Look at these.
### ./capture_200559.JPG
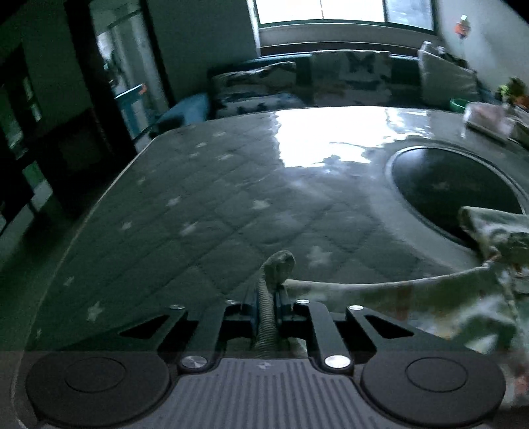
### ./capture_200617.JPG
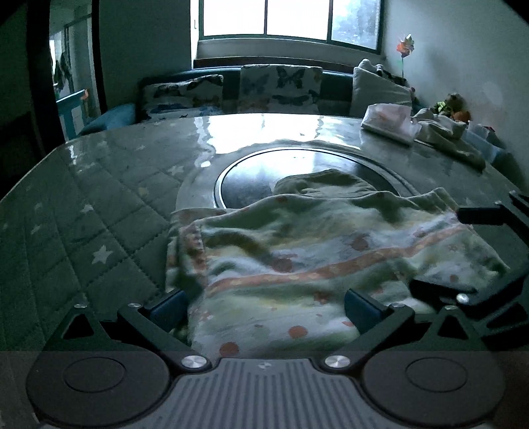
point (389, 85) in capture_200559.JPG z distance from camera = 54.9in
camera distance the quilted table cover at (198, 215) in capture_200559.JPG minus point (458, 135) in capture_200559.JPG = -3.0in
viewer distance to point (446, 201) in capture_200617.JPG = 9.6in
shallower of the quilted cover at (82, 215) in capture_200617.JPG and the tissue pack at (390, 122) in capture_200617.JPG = The quilted cover
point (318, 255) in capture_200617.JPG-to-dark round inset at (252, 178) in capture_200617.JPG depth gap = 4.8in
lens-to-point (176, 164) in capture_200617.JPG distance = 12.7in
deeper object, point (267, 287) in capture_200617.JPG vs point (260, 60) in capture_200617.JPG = Point (260, 60) in capture_200617.JPG
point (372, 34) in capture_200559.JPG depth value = 65.7in
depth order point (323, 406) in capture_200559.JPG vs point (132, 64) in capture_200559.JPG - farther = Point (132, 64) in capture_200559.JPG
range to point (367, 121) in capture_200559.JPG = 16.9in
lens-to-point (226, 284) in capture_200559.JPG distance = 8.3in
